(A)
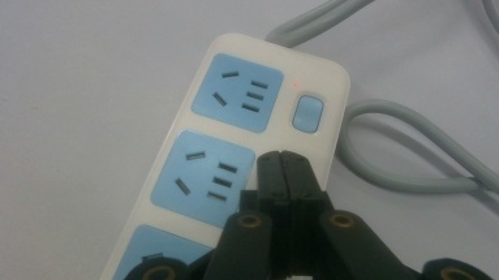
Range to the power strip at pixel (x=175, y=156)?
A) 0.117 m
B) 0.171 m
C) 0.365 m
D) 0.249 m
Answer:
A) 0.117 m
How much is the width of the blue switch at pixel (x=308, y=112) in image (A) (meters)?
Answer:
0.010 m
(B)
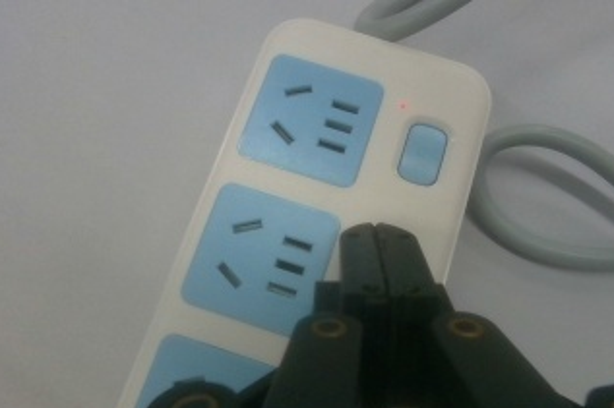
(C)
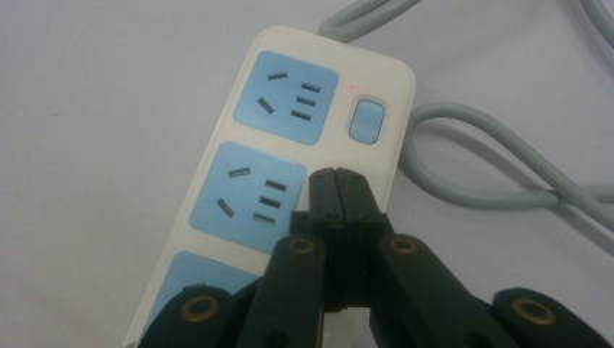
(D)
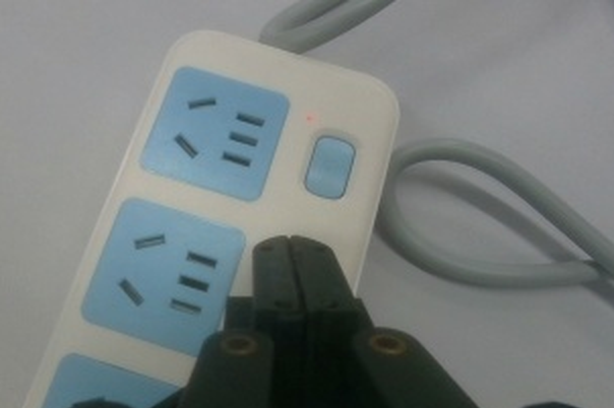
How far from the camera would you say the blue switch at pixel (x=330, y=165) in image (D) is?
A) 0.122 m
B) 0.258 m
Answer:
A) 0.122 m
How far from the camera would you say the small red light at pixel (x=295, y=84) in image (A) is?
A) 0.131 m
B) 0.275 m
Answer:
A) 0.131 m
